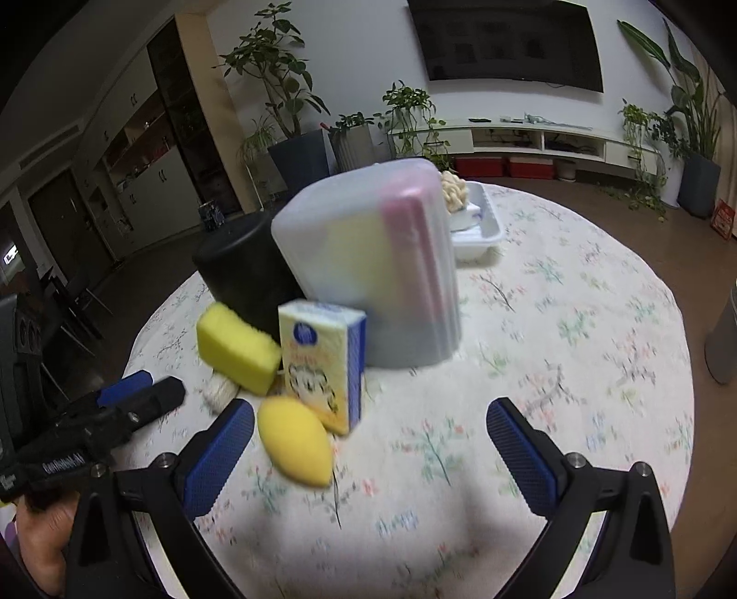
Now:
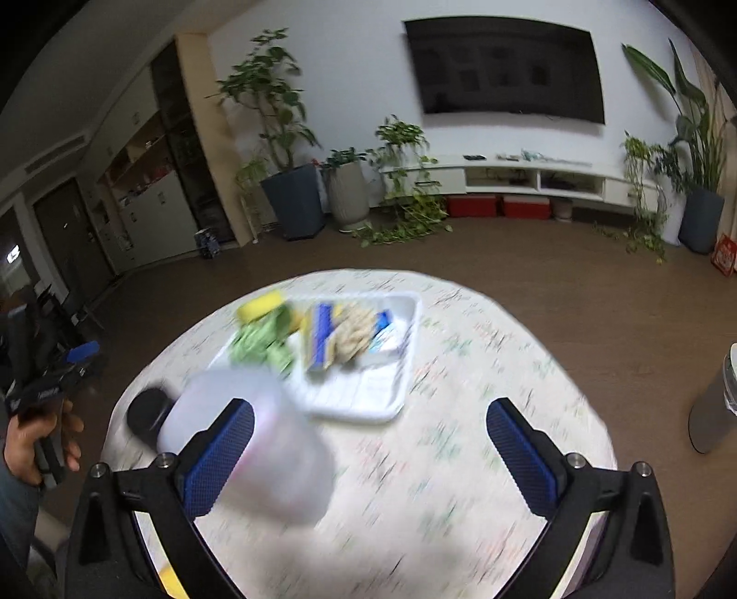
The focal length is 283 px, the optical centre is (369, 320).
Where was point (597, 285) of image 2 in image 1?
hidden
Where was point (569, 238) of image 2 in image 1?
[574, 195]
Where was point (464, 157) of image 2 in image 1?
[469, 120]
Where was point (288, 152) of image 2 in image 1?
[295, 119]
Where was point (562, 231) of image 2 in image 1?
[566, 190]
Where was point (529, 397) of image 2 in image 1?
[598, 244]
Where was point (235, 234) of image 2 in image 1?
[241, 203]
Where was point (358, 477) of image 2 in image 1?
[482, 299]
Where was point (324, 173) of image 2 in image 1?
[333, 136]
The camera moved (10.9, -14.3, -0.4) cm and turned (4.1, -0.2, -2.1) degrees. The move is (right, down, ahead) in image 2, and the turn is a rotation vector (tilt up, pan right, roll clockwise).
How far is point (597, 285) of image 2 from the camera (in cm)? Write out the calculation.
Same point in image 1: hidden, so can't triangulate
Depth ≈ 101.5 cm
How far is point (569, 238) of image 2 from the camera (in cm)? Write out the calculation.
Same point in image 1: (574, 195)
Lens distortion: too large to triangulate
Depth ≈ 136.0 cm
